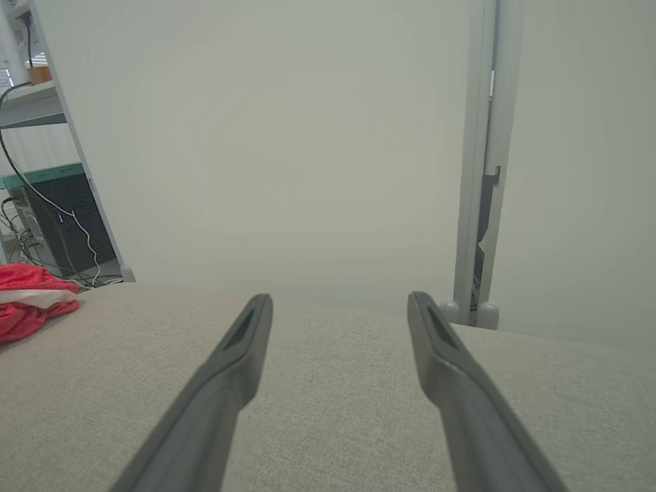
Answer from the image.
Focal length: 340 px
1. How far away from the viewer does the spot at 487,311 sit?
The estimated depth of the spot at 487,311 from the camera is 0.653m.
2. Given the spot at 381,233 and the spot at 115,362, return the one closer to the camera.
Measured from the camera, the closer of the spot at 381,233 and the spot at 115,362 is the spot at 115,362.
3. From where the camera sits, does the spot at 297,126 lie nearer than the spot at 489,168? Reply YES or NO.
NO
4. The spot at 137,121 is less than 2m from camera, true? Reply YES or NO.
YES
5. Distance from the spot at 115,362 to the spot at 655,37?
The estimated distance from the spot at 115,362 to the spot at 655,37 is 0.778m.
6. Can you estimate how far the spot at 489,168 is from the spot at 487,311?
The real-world distance between the spot at 487,311 and the spot at 489,168 is approximately 0.276m.
